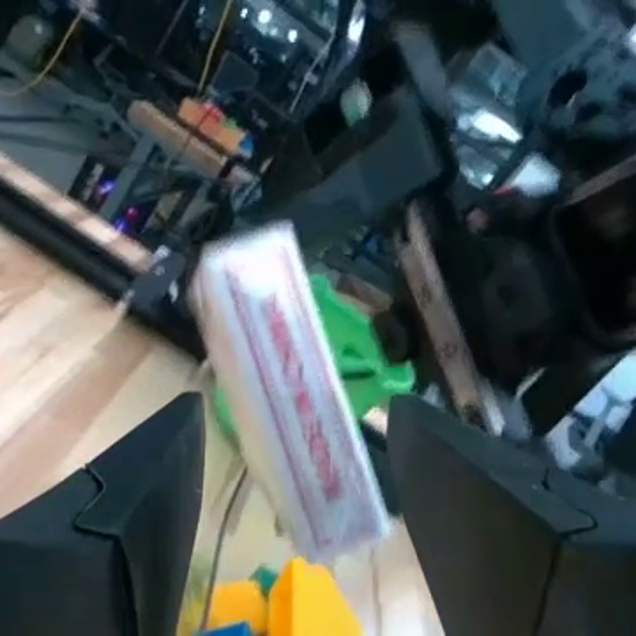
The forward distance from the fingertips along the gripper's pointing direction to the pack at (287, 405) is 0.6 centimetres.
